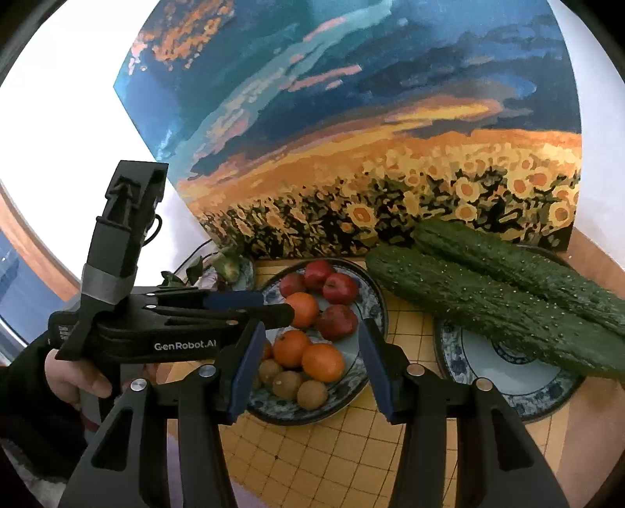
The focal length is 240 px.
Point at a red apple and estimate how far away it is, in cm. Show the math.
Pixel: (339, 288)
Endpoints: (323, 287), (358, 290)
Size in the image = √((358 - 323)² + (290 - 287)²) = 35 px
Actual size ≈ 3.2 cm
Distance = focal length × actual size / size in the image = 240 × 3.2 / 35 = 21.9 cm
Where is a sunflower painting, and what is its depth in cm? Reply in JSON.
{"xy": [313, 127], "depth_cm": 17.9}
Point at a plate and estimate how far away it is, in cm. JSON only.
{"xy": [265, 406], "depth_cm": 18.5}
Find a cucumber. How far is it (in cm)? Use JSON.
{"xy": [487, 306], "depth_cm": 11.7}
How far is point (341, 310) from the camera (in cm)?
19.8
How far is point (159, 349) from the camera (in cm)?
9.5
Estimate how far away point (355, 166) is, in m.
0.193
